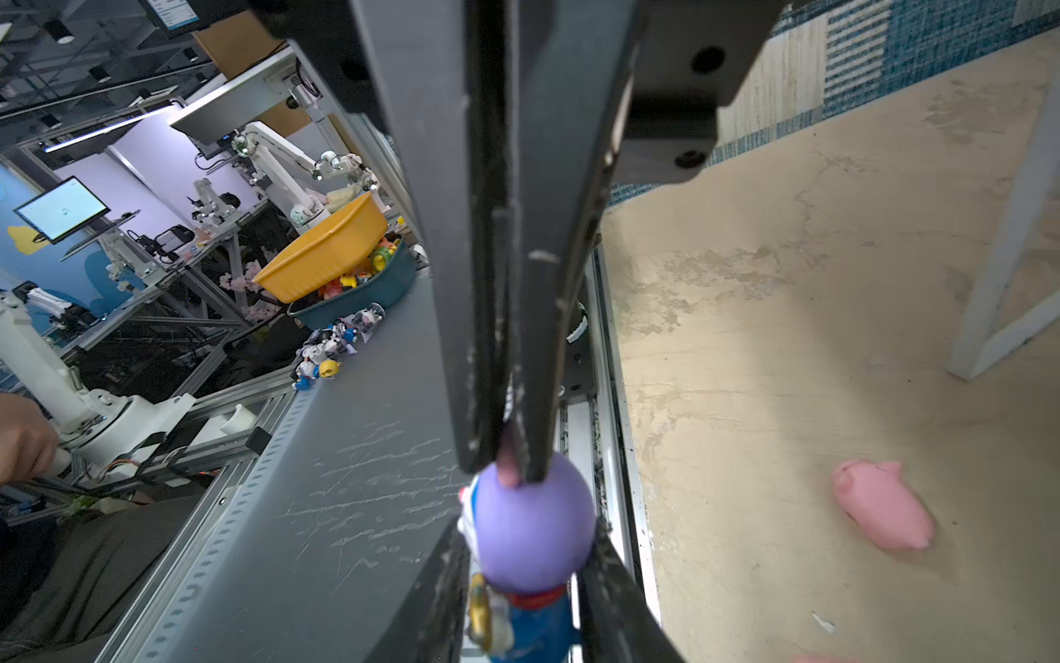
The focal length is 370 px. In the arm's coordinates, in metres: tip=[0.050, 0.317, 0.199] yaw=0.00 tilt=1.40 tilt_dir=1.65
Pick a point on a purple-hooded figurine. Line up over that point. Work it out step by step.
Purple-hooded figurine: at (534, 540)
Where the gripper would land: (520, 540)
Error right in the image ≈ 0.014 m
Error up in the image ≈ -0.012 m
Image right, in the arm's axes = (cos(yaw), sin(yaw)) = (cos(0.00), sin(0.00)) = (1.000, 0.000)
Image up, in the arm's axes = (-sin(yaw), cos(yaw)) = (0.000, 1.000)
Move = error right × image right + error up × image up = 0.014 × (1.000, 0.000) + (-0.012) × (0.000, 1.000) = (0.014, -0.012) m
Goal = tip + move = (0.050, 0.317) + (0.014, -0.012) = (0.064, 0.305) m
Distance to move = √(0.014² + (-0.012)²) = 0.018 m
Lined up before the move (within 0.02 m)? 0.018 < 0.02, so yes
